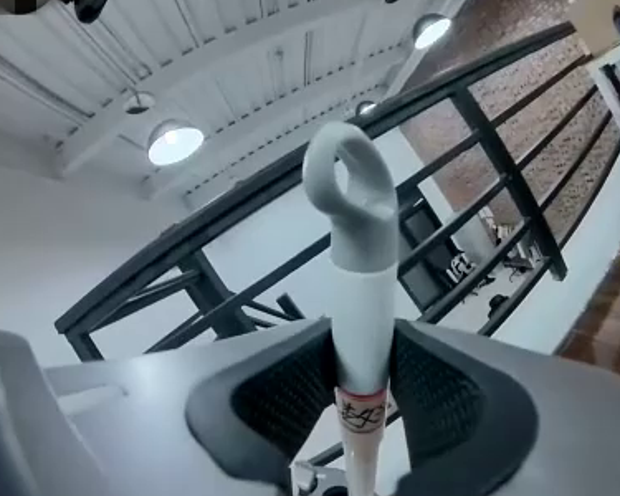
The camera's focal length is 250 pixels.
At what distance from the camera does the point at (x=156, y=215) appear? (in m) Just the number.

3.90

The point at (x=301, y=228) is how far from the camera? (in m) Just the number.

5.46

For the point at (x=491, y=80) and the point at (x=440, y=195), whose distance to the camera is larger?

point at (x=440, y=195)

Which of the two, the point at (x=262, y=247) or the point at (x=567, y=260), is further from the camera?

point at (x=262, y=247)

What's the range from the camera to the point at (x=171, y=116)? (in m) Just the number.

2.86

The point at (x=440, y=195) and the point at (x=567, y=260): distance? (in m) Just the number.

6.04

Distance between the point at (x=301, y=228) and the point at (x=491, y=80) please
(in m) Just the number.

4.61

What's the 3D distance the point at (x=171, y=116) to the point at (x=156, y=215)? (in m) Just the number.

1.68

